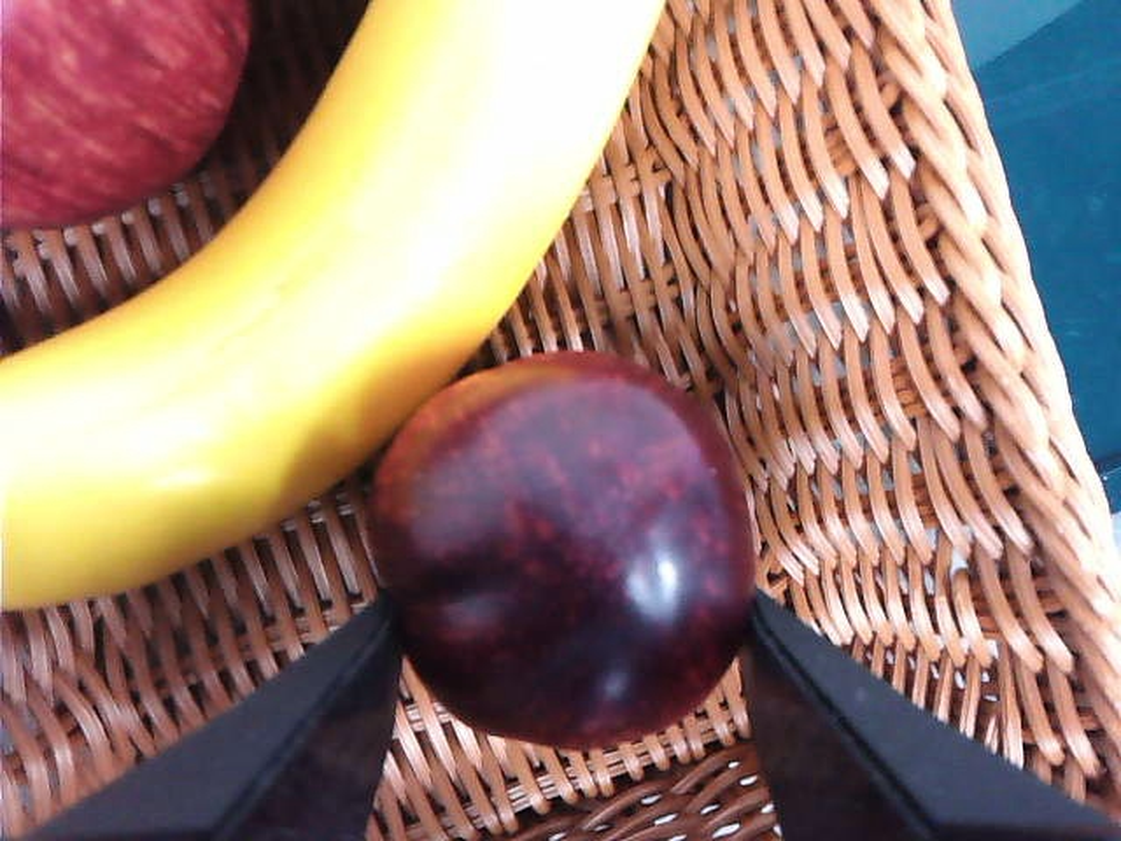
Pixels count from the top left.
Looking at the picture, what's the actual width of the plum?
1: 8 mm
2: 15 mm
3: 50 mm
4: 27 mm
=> 3
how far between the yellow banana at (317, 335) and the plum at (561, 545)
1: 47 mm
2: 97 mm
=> 1
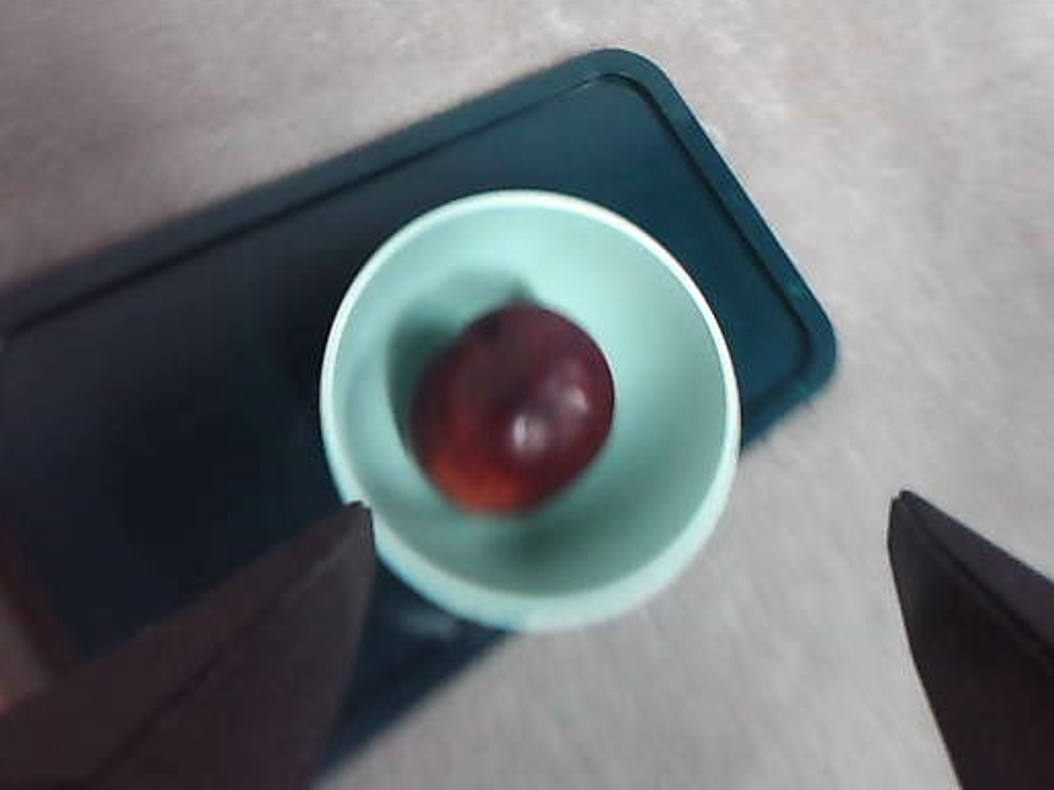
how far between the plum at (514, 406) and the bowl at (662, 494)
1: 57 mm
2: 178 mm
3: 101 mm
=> 1
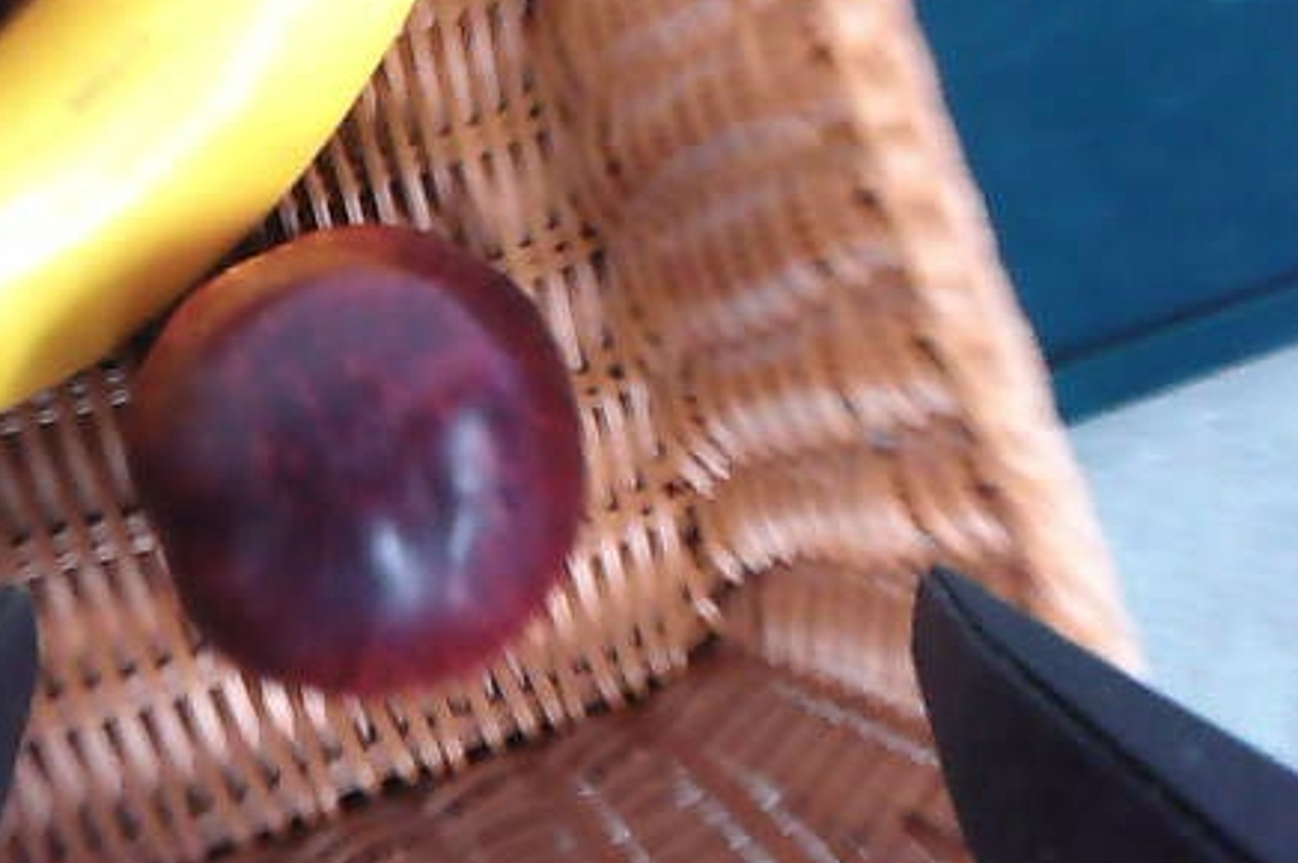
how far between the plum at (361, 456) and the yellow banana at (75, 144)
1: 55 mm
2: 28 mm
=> 1
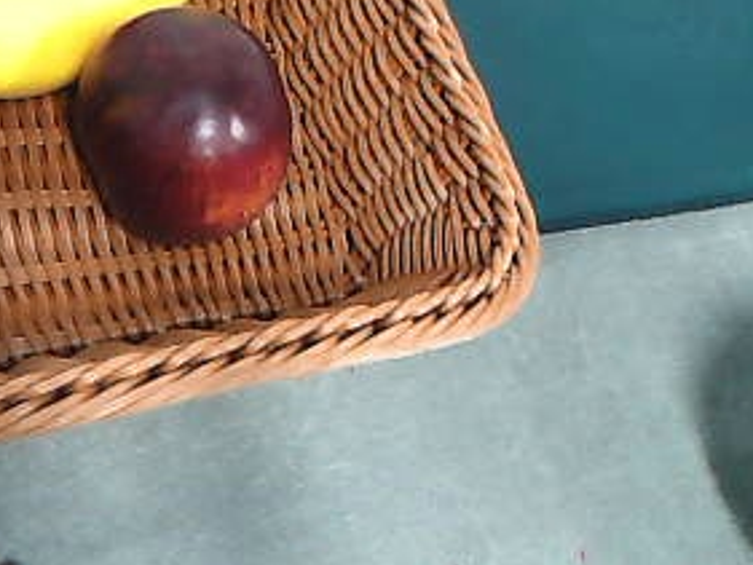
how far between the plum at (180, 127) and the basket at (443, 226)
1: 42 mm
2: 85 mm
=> 2
